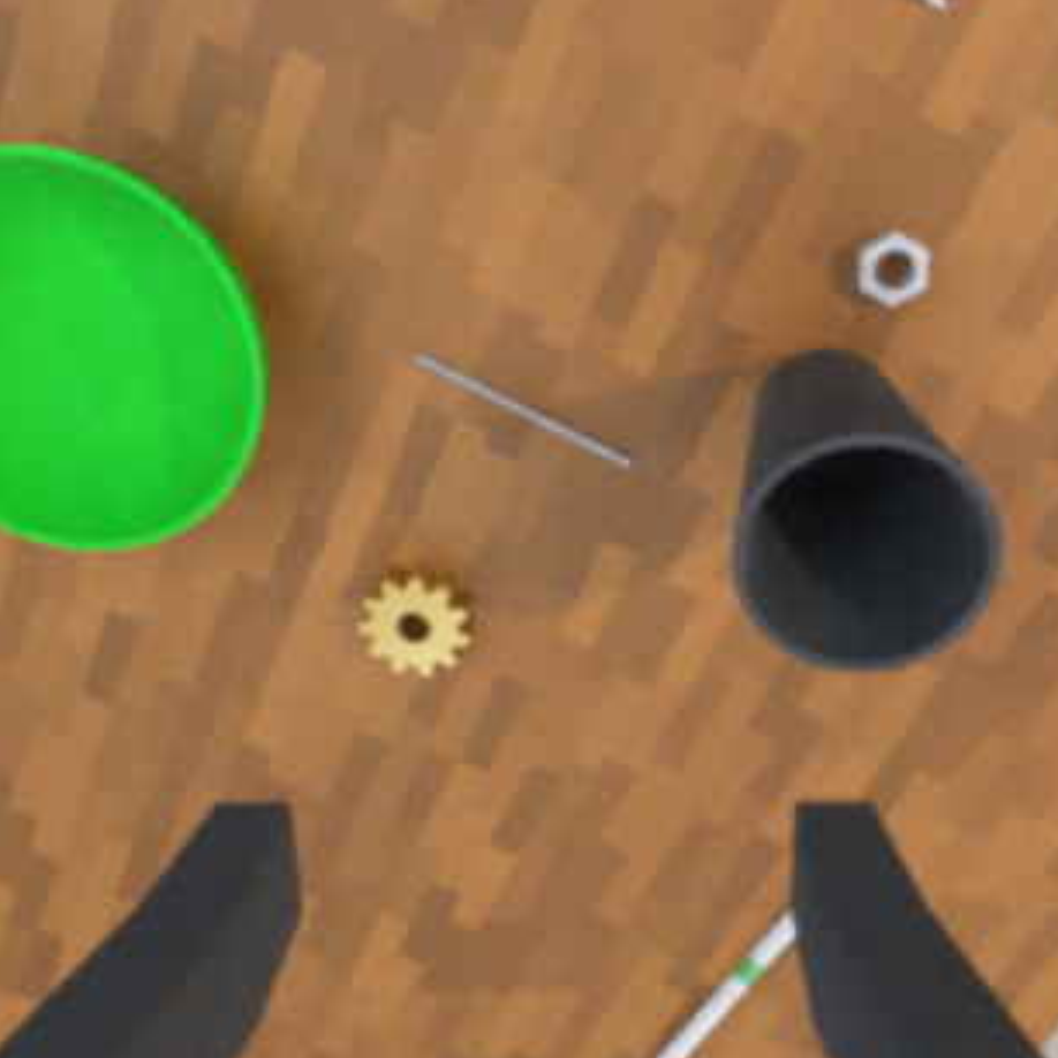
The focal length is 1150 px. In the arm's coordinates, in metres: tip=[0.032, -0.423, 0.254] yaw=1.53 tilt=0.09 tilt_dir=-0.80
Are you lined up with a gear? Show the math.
Gear: pixel (420, 599)
Going straight down, the gripper lands at: (648, 291)
Error right in the picture: about -0.079 m
Error up in the picture: about -0.106 m
Picture right, in the arm's axes = (cos(yaw), sin(yaw)) = (cos(1.53), sin(1.53)) = (0.041, 0.999)
Picture up, in the arm's axes = (-sin(yaw), cos(yaw)) = (-0.999, 0.041)
Move = error right * picture right + error up * picture up = -0.079 * (0.041, 0.999) + (-0.106) * (-0.999, 0.041) = (0.103, -0.083) m
Goal = tip + move = (0.032, -0.423) + (0.103, -0.083) = (0.135, -0.506) m
Distance to move = sqrt(0.103^2 + (-0.083)^2) = 0.132 m
Lined up (within 0.02 m)? 0.132 >= 0.02, so no
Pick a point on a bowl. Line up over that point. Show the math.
Bowl: pixel (60, 347)
Going straight down, the gripper lands at: (648, 291)
Error right in the picture: about -0.197 m
Error up in the picture: about -0.019 m
Picture right, in the arm's axes = (cos(yaw), sin(yaw)) = (cos(1.53), sin(1.53)) = (0.041, 0.999)
Picture up, in the arm's axes = (-sin(yaw), cos(yaw)) = (-0.999, 0.041)
Move = error right * picture right + error up * picture up = -0.197 * (0.041, 0.999) + (-0.019) * (-0.999, 0.041) = (0.011, -0.198) m
Goal = tip + move = (0.032, -0.423) + (0.011, -0.198) = (0.043, -0.621) m
Distance to move = sqrt(0.011^2 + (-0.198)^2) = 0.198 m
Lined up to begin with (within 0.02 m)? 0.198 >= 0.02, so no
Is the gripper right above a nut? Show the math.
Nut: pixel (907, 281)
Going straight down, the gripper lands at: (648, 291)
Error right in the picture: about 0.080 m
Error up in the picture: about 0.005 m
Picture right, in the arm's axes = (cos(yaw), sin(yaw)) = (cos(1.53), sin(1.53)) = (0.041, 0.999)
Picture up, in the arm's axes = (-sin(yaw), cos(yaw)) = (-0.999, 0.041)
Move = error right * picture right + error up * picture up = 0.080 * (0.041, 0.999) + 0.005 * (-0.999, 0.041) = (-0.002, 0.080) m
Goal = tip + move = (0.032, -0.423) + (-0.002, 0.080) = (0.030, -0.343) m
Distance to move = sqrt((-0.002)^2 + 0.080^2) = 0.080 m
Lined up (within 0.02 m)? 0.080 >= 0.02, so no
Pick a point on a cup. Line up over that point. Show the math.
Cup: pixel (859, 520)
Going straight down, the gripper lands at: (648, 291)
Error right in the picture: about 0.067 m
Error up in the picture: about -0.062 m
Picture right, in the arm's axes = (cos(yaw), sin(yaw)) = (cos(1.53), sin(1.53)) = (0.041, 0.999)
Picture up, in the arm's axes = (-sin(yaw), cos(yaw)) = (-0.999, 0.041)
Move = error right * picture right + error up * picture up = 0.067 * (0.041, 0.999) + (-0.062) * (-0.999, 0.041) = (0.065, 0.064) m
Goal = tip + move = (0.032, -0.423) + (0.065, 0.064) = (0.097, -0.359) m
Distance to move = sqrt(0.065^2 + 0.064^2) = 0.091 m
Lined up to begin with (within 0.02 m)? 0.091 >= 0.02, so no
